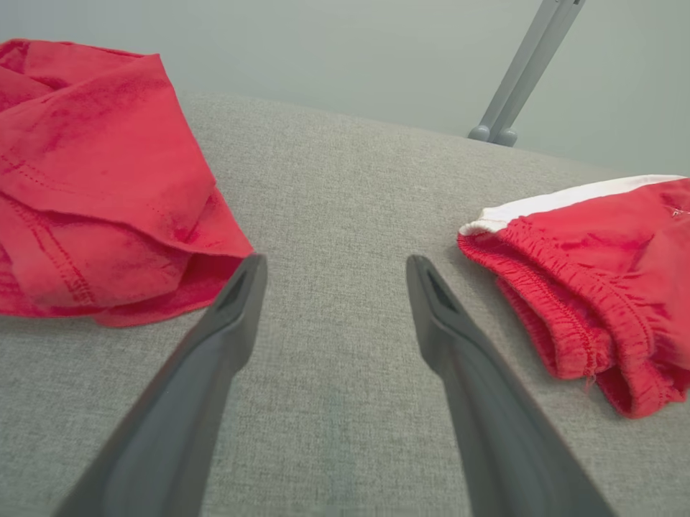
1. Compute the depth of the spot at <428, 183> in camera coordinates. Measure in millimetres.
Approximately 267 mm
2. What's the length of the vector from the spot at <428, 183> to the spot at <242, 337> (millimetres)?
Approximately 217 mm
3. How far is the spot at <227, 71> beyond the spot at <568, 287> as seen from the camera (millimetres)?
Approximately 392 mm
